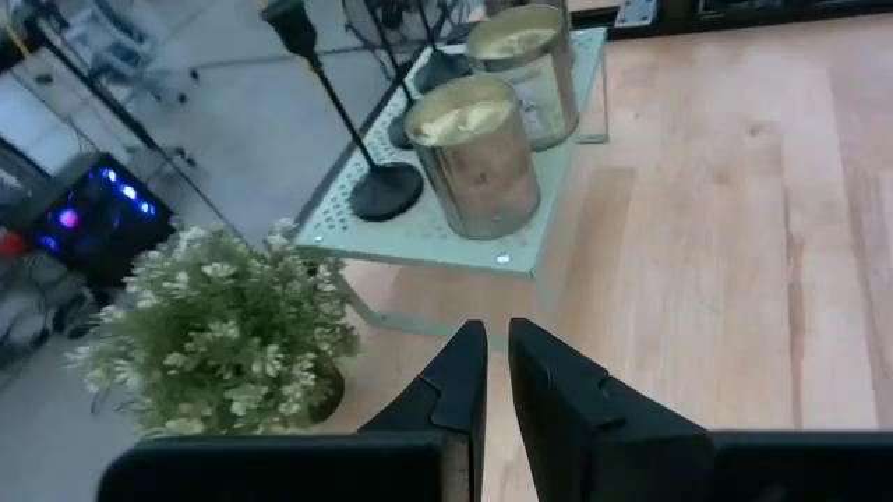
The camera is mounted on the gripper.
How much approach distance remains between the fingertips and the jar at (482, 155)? ~186 mm
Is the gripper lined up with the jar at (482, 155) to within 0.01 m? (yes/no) No
